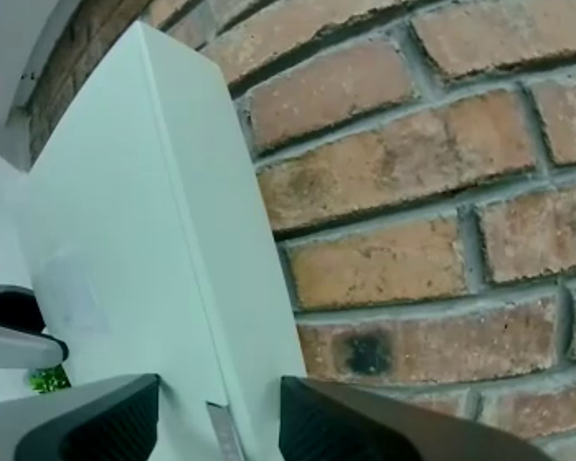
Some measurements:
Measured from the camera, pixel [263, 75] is 17.0 cm away.
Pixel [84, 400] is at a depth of 4.5 cm.
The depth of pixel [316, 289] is 17.2 cm.
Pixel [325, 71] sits 15.5 cm from the camera.
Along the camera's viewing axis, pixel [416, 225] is 14.6 cm out.
